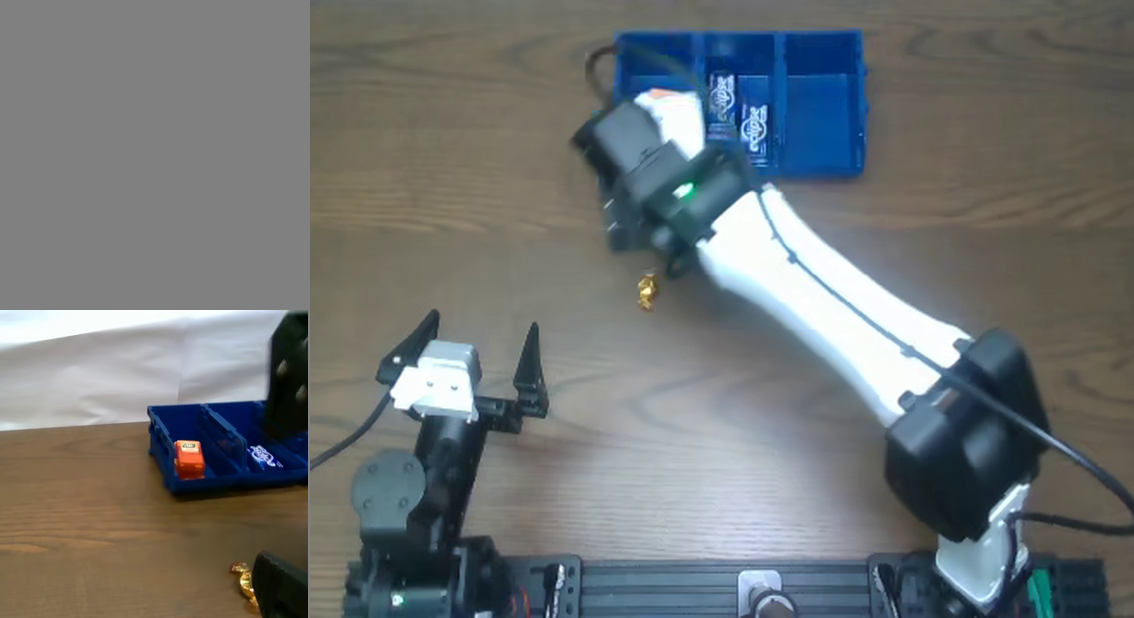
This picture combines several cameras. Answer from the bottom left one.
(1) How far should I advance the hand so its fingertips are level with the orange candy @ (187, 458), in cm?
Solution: 30.5 cm.
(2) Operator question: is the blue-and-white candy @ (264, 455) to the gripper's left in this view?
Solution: No.
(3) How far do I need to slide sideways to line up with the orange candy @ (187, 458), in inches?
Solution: 3.5 in to the right.
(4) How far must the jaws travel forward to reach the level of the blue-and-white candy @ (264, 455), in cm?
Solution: 34.5 cm.
